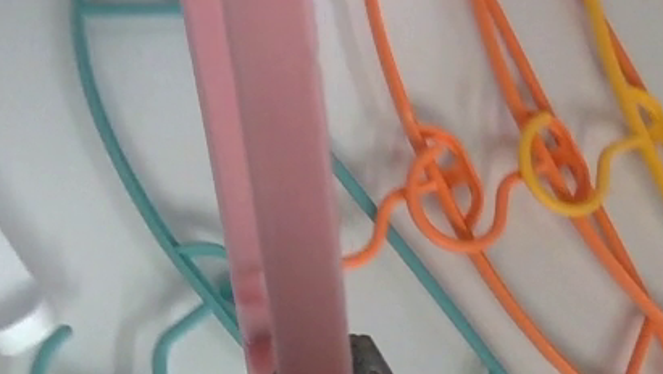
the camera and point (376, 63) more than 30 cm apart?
Yes
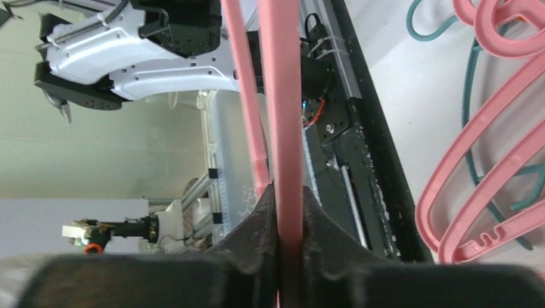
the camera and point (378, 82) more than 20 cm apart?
Yes
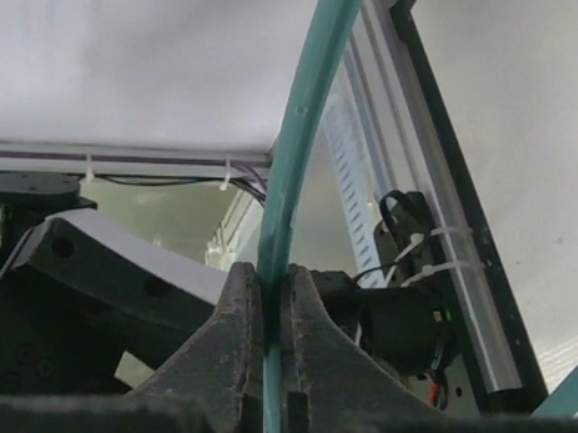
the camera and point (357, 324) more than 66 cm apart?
No
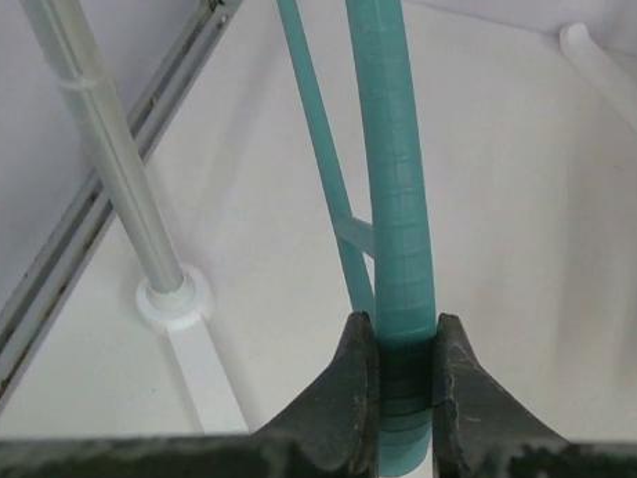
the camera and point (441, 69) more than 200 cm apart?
No
